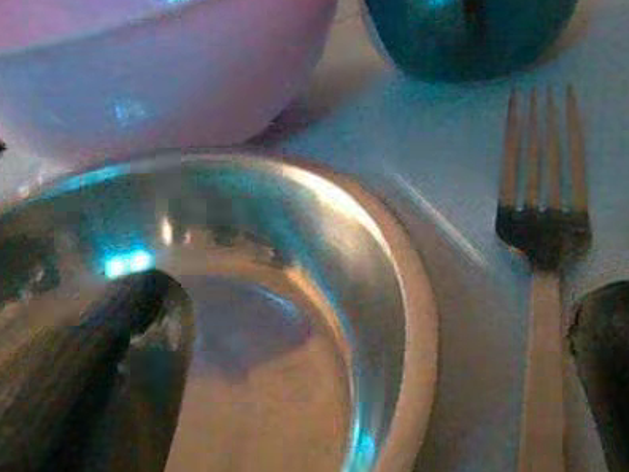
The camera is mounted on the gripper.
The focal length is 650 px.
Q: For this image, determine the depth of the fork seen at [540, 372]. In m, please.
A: Estimated at 0.123 m.
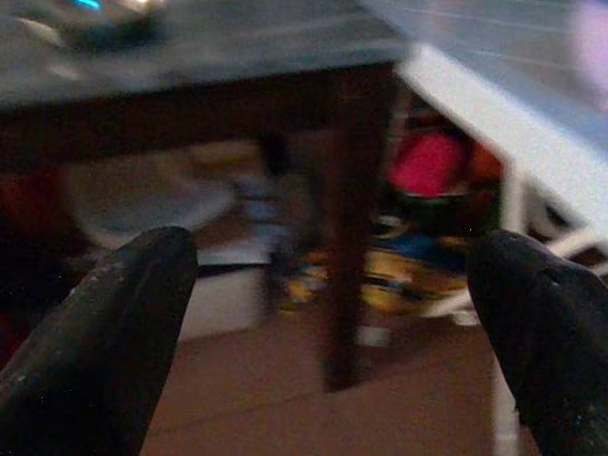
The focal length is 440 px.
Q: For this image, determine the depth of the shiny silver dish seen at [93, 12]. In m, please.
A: Estimated at 0.422 m.
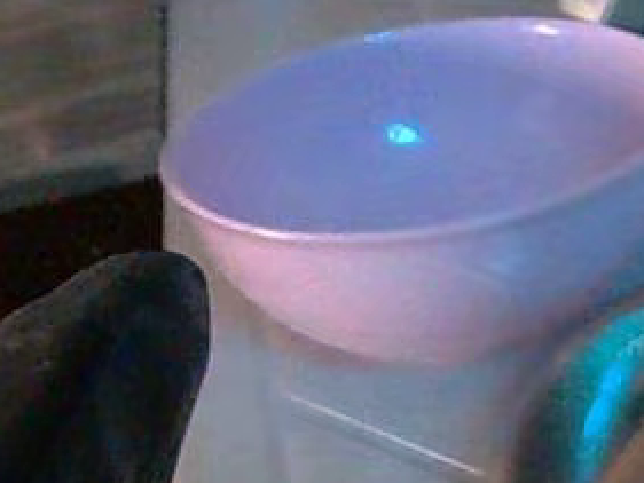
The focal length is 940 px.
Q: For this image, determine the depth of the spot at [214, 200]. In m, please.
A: Estimated at 0.262 m.
